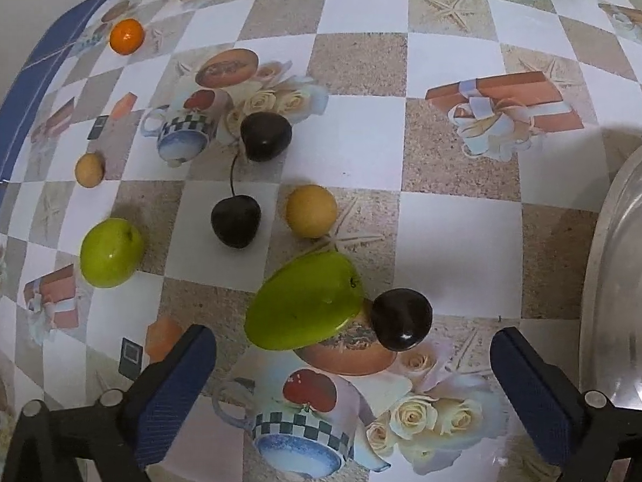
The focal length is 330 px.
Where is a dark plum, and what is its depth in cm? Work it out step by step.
Position in the image: (401, 318)
Opposite edges: (374, 334), (428, 301)
Size in the image = √((428 − 374)² + (334 − 301)²) = 63 px
True size ≈ 2.7 cm
Distance = focal length × true size / size in the image = 330 × 2.7 / 63 = 14.1 cm
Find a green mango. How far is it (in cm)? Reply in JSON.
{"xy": [304, 301], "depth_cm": 13.1}
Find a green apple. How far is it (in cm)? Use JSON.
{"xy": [110, 252], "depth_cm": 15.0}
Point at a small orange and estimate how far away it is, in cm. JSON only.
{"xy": [126, 35], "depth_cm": 22.2}
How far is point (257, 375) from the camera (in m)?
0.151
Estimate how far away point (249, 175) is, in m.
0.185
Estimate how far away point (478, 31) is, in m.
0.196
